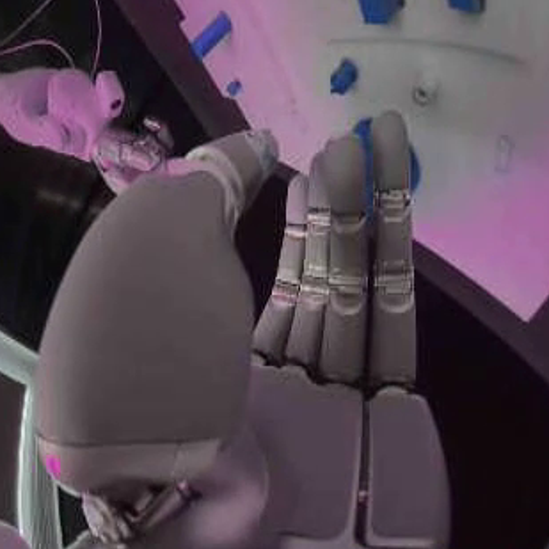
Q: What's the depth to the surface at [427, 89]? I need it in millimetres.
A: 102 mm
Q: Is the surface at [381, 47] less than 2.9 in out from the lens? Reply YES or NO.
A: NO
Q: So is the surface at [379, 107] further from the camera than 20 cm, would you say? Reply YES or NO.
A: NO
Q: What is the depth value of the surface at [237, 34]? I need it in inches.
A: 7.0 in
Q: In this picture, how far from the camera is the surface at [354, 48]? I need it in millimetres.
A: 120 mm
